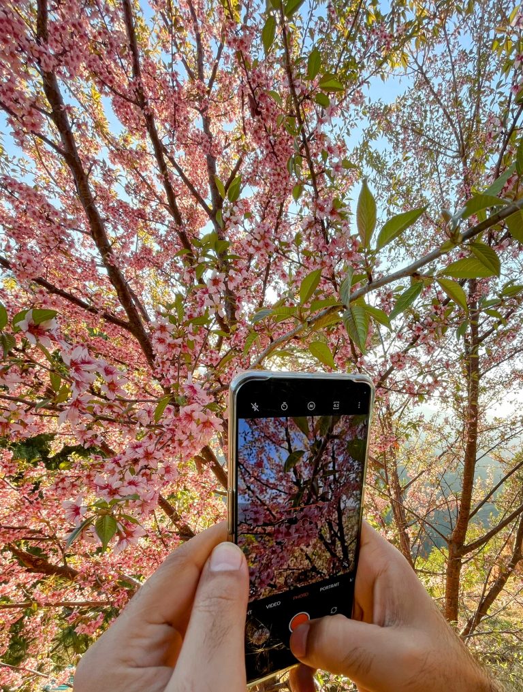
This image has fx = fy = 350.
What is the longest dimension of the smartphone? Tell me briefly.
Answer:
About 15.3 centimetres, I think.
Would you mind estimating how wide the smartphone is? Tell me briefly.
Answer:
Best guess: 6.9 centimetres.
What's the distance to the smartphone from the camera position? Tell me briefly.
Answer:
Depth: 18.5 centimetres.
